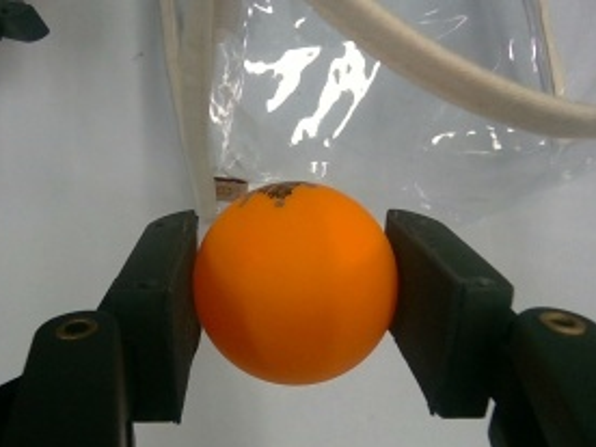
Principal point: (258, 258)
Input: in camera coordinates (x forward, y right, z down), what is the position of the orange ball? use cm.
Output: (8.7, 0.7, 0.3)
